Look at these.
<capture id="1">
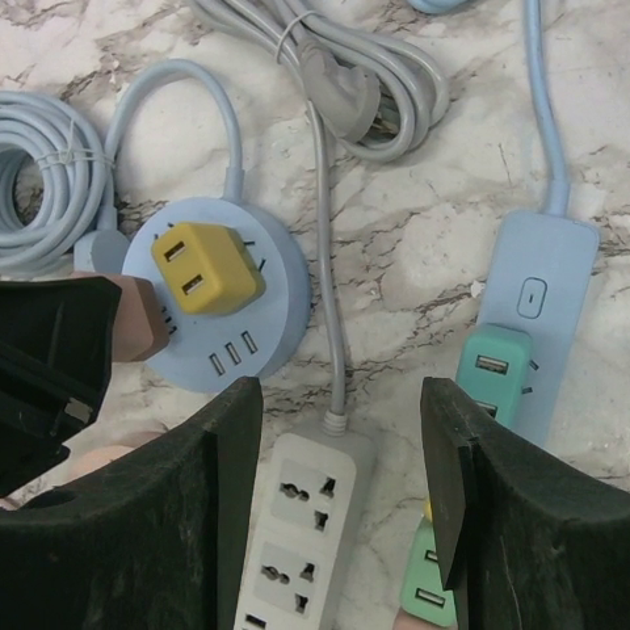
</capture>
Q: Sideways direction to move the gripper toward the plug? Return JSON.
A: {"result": "left"}
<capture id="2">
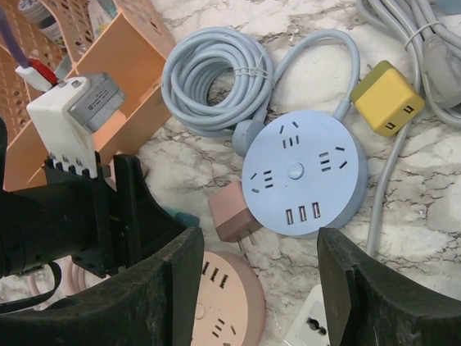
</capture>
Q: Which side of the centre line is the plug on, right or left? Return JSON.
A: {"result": "right"}
